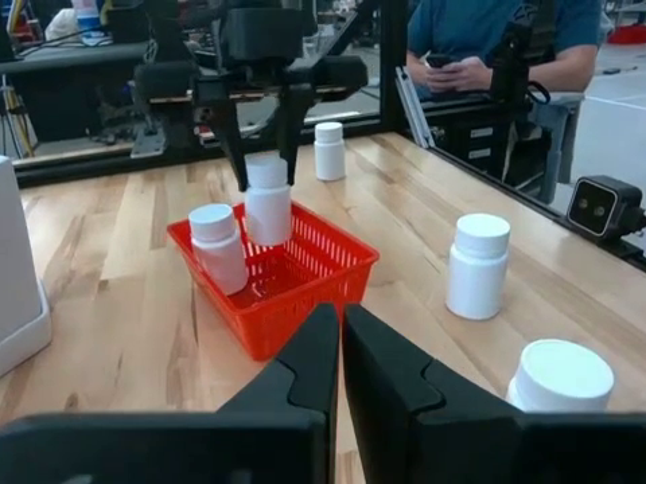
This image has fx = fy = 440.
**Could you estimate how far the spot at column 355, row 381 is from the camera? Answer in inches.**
3.4 inches

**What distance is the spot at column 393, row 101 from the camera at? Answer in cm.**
77.0 centimeters

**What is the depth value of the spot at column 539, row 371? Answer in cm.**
20.3 centimeters

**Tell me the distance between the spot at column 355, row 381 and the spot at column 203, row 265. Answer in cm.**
28.1 centimeters

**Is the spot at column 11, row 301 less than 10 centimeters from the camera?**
nope

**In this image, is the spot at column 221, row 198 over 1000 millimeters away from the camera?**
nope

